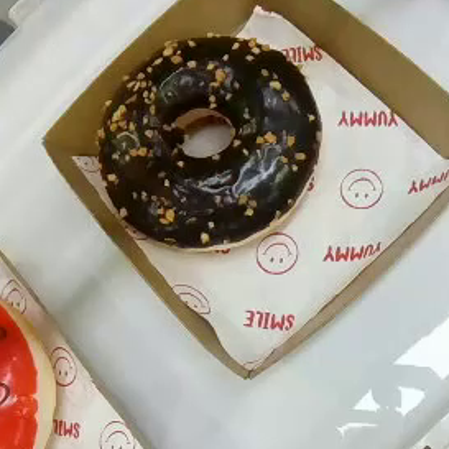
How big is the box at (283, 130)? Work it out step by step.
Real size: about 14.2 cm
Endpoints: (141, 273), (378, 36)
Size in pixels = sqrt((378 - 141)^2 + (273 - 36)^2) = 335 px
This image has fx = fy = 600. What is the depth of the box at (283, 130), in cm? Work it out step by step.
Distance = focal length * real size / size in pixels = 600 * 14.2 / 335 = 25.4 cm
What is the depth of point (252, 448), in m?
0.24
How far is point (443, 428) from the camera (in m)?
0.21
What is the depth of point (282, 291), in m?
0.24
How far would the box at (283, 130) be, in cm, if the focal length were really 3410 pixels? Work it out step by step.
Distance = focal length * real size / size in pixels = 3410 * 14.2 / 335 = 144.5 cm
